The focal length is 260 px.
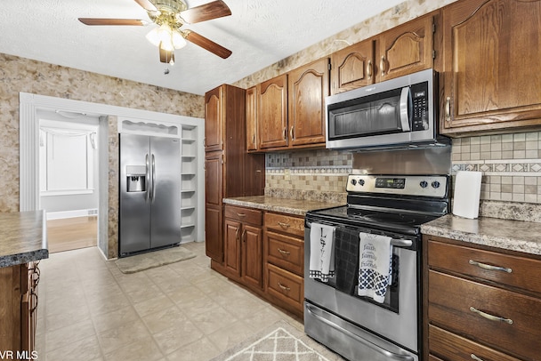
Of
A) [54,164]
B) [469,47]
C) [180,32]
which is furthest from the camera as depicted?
[54,164]

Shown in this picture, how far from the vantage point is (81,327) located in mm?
2133

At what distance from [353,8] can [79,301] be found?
3.67 meters

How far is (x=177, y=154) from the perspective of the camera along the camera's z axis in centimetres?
437

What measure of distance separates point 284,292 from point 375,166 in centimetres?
134

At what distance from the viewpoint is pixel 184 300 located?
2555 millimetres

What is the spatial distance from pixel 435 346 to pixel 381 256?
51 centimetres

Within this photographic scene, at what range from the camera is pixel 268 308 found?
239cm

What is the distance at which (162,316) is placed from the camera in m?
2.28

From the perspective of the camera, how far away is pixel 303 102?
2492 mm

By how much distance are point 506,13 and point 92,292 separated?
397cm

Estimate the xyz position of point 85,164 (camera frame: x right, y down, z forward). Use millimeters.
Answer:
(-5048, -424, 7351)

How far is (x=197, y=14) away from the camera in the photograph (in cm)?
191

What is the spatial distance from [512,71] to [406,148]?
2.51ft

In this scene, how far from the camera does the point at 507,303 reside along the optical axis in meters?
1.13

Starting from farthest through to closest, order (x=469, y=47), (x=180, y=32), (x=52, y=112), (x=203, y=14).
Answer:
(x=52, y=112) > (x=180, y=32) > (x=203, y=14) > (x=469, y=47)

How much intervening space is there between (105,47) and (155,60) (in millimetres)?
527

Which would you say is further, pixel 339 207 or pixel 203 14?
pixel 339 207

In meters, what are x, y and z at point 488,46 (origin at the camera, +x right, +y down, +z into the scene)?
(1.22, -0.75, 1.45)

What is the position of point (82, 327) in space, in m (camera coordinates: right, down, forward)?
(-1.50, 1.18, 2.13)

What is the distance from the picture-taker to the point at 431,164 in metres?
1.93

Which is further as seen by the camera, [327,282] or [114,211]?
[114,211]
